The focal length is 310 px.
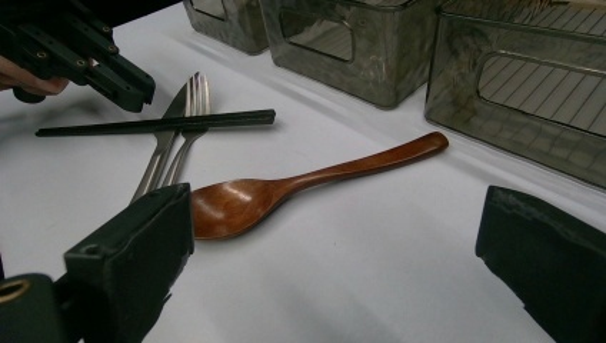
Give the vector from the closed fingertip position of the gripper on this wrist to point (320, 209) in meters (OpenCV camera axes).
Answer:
(0.002, 0.014, 0.072)

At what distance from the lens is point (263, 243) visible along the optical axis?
17.5cm

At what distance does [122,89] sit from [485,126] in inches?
10.25

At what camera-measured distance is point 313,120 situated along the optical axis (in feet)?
0.80

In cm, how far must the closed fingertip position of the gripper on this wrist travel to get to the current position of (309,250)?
6.5

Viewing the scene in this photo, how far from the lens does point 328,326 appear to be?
0.459 ft

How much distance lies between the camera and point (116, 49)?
25.7cm

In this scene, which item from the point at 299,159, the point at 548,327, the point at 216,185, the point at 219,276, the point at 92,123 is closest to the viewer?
the point at 548,327

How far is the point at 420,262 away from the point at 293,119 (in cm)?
14.5

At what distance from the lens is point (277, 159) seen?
0.719ft

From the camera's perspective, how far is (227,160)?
0.747ft

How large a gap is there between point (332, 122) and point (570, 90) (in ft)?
0.55

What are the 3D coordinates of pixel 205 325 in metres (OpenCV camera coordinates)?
(-0.047, 0.074, 0.150)

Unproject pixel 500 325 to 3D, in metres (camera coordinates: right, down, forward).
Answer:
(0.083, 0.064, 0.128)

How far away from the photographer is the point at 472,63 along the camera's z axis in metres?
0.17

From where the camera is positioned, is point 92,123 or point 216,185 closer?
point 216,185

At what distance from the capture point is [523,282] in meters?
0.07

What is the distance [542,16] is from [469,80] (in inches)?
8.37

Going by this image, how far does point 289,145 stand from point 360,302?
0.12m

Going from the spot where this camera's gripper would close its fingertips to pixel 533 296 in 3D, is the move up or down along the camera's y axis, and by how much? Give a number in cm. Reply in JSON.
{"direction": "down", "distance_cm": 2.1}

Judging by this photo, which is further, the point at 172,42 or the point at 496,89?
the point at 172,42

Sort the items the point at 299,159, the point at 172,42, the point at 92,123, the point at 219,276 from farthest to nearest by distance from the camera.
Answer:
the point at 172,42 > the point at 92,123 > the point at 299,159 > the point at 219,276

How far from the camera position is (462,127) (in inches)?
7.97

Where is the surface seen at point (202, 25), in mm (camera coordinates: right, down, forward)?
(-127, -188, 395)

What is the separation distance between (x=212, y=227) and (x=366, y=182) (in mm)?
95

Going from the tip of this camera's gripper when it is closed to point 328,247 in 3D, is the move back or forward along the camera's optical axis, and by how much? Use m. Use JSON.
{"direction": "forward", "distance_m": 0.054}

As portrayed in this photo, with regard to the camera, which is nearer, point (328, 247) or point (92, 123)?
point (328, 247)
